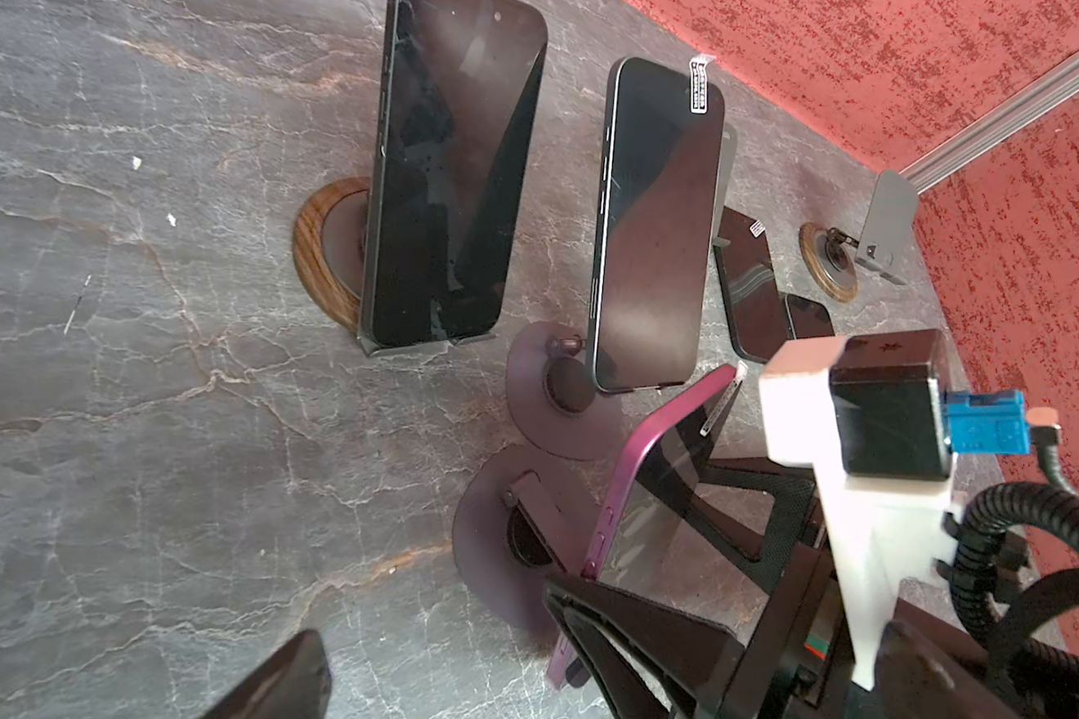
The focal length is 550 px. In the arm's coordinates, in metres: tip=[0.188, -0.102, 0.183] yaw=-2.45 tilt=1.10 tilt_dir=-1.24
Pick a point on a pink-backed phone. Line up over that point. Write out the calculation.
Pink-backed phone: pixel (709, 388)
Going straight down, the gripper lands at: (342, 676)
Offset right in the image ≈ 0.073 m
Offset up in the image ≈ 0.081 m
Image right, in the arm's axes = (cos(yaw), sin(yaw)) = (cos(-2.45), sin(-2.45)) = (-0.770, -0.638)
Image up, in the arm's axes = (-sin(yaw), cos(yaw)) = (0.638, -0.770)
Move = offset right × image right + offset up × image up = 0.073 × (-0.770, -0.638) + 0.081 × (0.638, -0.770) = (-0.005, -0.109) m
New position = tip + move = (0.188, -0.102) + (-0.005, -0.109) = (0.183, -0.211) m
Distance to move = √((-0.005)² + (-0.109)²) = 0.109 m
Lined up to begin with (within 0.02 m)? 0.109 ≥ 0.02, so no
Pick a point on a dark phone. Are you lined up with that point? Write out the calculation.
Dark phone: pixel (752, 302)
Going straight down, the gripper lands at: (342, 676)
Offset right in the image ≈ 0.286 m
Offset up in the image ≈ 0.269 m
Image right, in the arm's axes = (cos(yaw), sin(yaw)) = (cos(-2.45), sin(-2.45)) = (-0.770, -0.638)
Image up, in the arm's axes = (-sin(yaw), cos(yaw)) = (0.638, -0.770)
Move = offset right × image right + offset up × image up = 0.286 × (-0.770, -0.638) + 0.269 × (0.638, -0.770) = (-0.049, -0.390) m
New position = tip + move = (0.188, -0.102) + (-0.049, -0.390) = (0.139, -0.492) m
Distance to move = √((-0.049)² + (-0.390)²) = 0.393 m
Lined up (within 0.02 m)? 0.393 ≥ 0.02, so no
